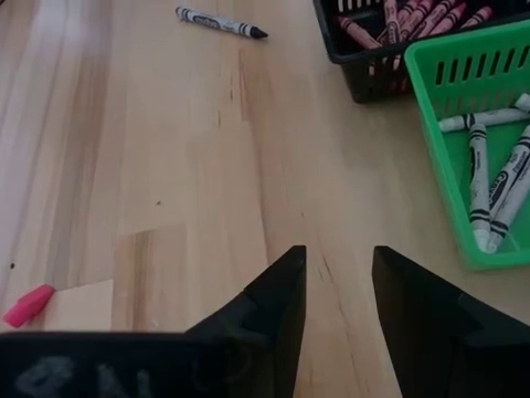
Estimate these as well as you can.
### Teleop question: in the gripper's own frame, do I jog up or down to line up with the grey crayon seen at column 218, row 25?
Up

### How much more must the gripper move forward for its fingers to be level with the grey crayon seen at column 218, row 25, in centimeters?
22.4 centimeters

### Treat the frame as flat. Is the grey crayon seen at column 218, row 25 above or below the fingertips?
Above

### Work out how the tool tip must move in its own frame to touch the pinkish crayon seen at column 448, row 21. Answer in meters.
Right by 0.084 meters / up by 0.088 meters / forward by 0.174 meters

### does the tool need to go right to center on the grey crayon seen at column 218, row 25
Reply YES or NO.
NO

